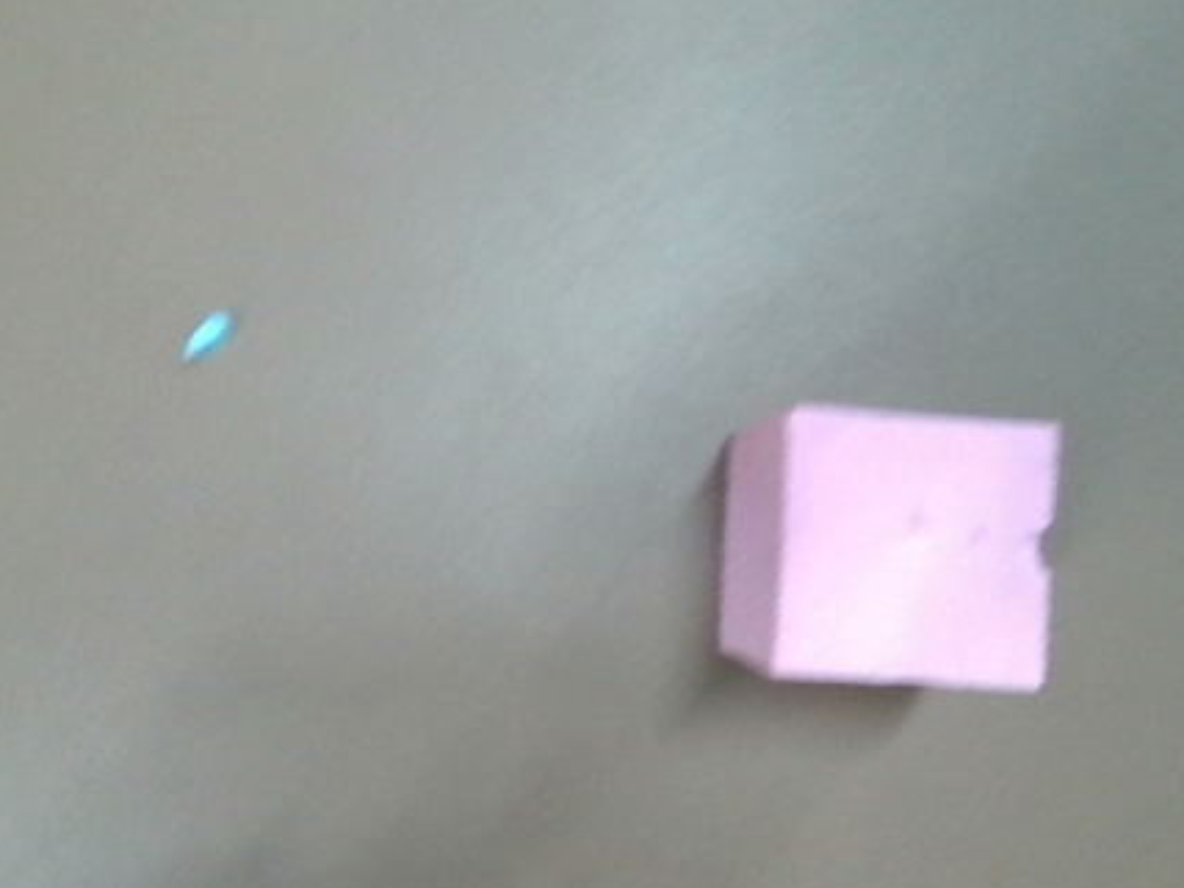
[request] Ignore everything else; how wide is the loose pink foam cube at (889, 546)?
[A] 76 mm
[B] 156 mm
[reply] A
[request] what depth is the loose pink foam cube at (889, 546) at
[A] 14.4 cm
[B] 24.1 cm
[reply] B
